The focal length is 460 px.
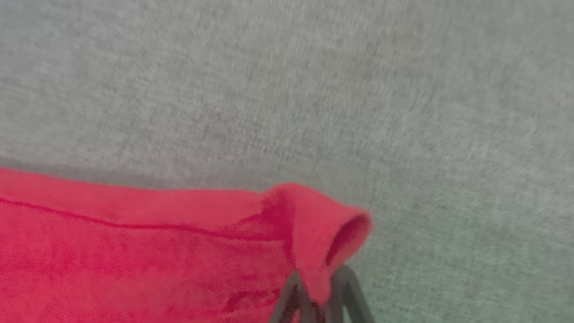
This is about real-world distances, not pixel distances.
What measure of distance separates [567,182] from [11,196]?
176 mm

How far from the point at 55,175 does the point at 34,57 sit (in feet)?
0.144

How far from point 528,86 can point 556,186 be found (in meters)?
0.037

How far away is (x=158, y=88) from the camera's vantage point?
0.158 meters

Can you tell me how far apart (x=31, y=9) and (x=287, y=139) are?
4.05 inches

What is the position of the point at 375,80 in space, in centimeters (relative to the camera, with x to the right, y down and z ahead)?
(3.1, -2.8, 15.9)

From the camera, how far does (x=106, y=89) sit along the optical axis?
157 millimetres

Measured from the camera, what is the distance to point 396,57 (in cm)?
16.3

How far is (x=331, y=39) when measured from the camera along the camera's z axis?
16.5 centimetres

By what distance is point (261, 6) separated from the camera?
169mm

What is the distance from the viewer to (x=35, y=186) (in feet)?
0.456

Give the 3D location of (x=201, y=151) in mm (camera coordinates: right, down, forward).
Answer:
(-27, -3, 150)

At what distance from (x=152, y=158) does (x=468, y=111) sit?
0.107 metres

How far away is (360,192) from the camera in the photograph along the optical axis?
14.6cm

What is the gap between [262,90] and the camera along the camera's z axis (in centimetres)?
15.8

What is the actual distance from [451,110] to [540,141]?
0.032 metres

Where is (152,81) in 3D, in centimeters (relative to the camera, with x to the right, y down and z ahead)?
(-4.5, -2.7, 15.8)

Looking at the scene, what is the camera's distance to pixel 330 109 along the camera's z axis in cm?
15.5
